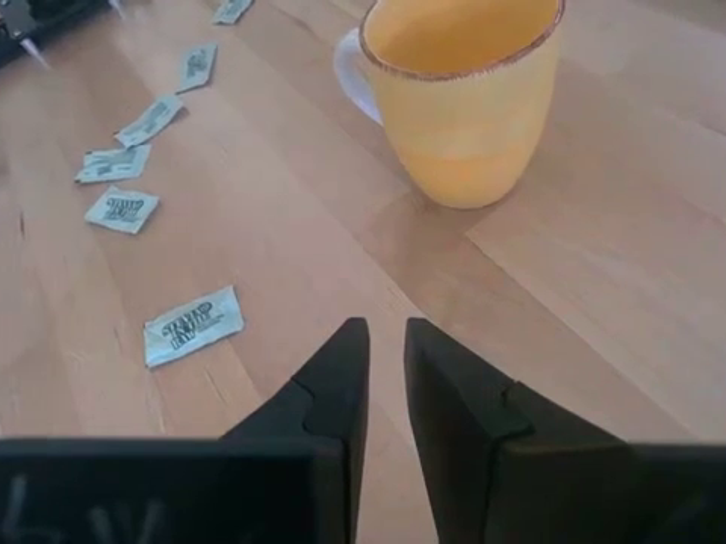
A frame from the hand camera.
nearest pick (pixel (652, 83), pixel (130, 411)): Pixel (130, 411).
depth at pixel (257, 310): 28.0 centimeters.
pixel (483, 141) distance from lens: 22.7 centimeters.
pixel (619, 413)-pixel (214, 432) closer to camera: Pixel (619, 413).
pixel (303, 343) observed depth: 26.2 centimeters.
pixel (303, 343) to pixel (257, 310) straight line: 3.7 centimeters.
